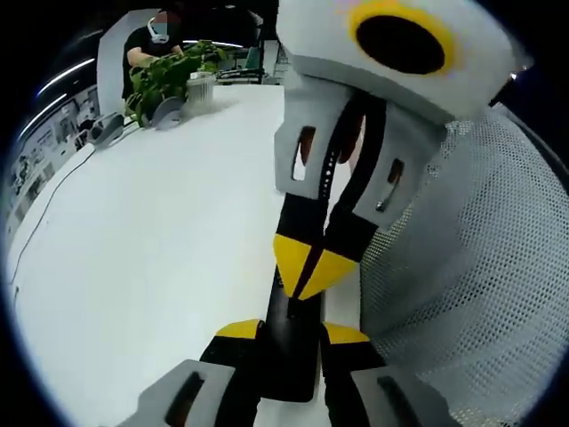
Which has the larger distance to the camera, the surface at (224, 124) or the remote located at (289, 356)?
The surface at (224, 124)
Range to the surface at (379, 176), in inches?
About 3.1 in
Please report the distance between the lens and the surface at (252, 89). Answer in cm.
About 86.1 cm
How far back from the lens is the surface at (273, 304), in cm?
About 12.5 cm
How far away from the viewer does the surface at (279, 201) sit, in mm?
About 211 mm
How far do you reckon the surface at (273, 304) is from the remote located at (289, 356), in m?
About 0.039 m
